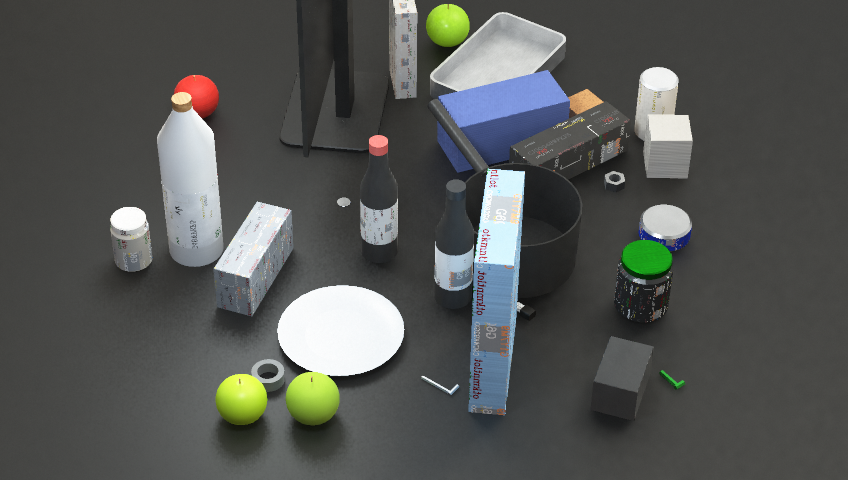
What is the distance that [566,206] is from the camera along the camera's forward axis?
3.00 metres

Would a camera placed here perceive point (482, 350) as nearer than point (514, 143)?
Yes

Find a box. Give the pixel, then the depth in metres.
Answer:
[495, 291], 2.580 metres

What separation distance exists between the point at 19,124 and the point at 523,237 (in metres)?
0.92

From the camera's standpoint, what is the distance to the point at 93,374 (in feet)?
9.20

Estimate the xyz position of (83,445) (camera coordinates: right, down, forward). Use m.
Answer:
(-0.498, 0.301, 2.701)

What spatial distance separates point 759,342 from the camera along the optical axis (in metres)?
2.87

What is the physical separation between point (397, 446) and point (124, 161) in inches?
31.41

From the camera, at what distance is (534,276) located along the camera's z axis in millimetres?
2905

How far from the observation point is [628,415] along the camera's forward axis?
2741mm

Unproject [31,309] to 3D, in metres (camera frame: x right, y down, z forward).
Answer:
(-0.618, 0.109, 2.907)

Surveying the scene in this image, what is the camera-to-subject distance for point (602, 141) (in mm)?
3145

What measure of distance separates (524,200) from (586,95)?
0.30 m

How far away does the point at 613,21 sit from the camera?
3486 mm

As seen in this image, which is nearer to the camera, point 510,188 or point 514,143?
point 510,188

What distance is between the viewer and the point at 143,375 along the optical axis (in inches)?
110.42

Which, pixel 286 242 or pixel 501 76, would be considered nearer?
pixel 286 242

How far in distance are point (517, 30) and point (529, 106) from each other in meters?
0.35
